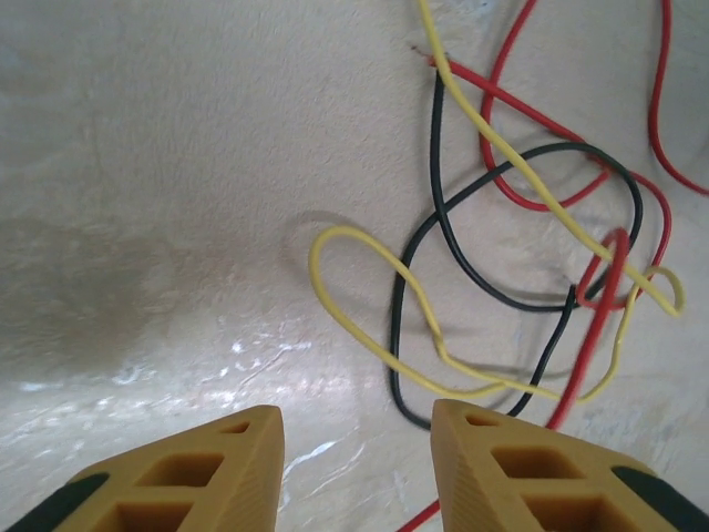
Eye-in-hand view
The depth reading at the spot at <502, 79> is 0.158 metres.
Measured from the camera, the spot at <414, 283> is 0.149 metres away.
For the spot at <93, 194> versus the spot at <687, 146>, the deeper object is the spot at <687, 146>.
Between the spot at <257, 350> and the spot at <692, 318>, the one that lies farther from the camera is the spot at <692, 318>.
